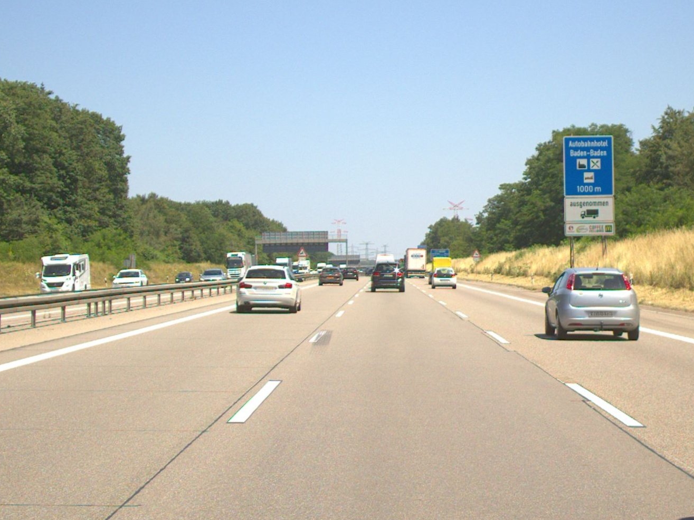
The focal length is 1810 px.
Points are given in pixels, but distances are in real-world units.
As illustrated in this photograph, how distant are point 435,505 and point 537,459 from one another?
9.29ft

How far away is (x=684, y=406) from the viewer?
19507 millimetres

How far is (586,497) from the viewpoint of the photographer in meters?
11.8

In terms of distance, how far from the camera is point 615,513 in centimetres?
1121

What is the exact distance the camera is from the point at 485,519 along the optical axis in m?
10.9

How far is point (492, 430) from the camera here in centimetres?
1657

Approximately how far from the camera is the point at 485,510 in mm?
11186

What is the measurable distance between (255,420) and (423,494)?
5.87 metres

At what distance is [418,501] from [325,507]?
2.29 ft

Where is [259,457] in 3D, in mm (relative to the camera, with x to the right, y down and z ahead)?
(-686, 1545, 14241)

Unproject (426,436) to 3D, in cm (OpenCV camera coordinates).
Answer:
(70, 155, 1590)

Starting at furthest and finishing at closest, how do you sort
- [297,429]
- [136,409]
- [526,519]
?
[136,409]
[297,429]
[526,519]

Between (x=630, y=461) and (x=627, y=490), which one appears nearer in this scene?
(x=627, y=490)

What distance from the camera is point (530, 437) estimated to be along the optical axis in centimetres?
1572

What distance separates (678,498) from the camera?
11.8m

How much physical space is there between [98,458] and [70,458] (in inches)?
8.2

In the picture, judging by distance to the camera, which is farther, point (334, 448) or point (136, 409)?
point (136, 409)

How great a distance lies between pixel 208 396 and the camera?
67.7 ft

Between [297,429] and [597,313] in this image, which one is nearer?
[297,429]

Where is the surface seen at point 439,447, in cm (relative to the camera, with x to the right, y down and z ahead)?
(77, 155, 1502)

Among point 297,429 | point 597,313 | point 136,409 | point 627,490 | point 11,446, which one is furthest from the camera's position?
point 597,313

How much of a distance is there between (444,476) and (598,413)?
5.83m

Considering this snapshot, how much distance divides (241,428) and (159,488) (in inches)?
172
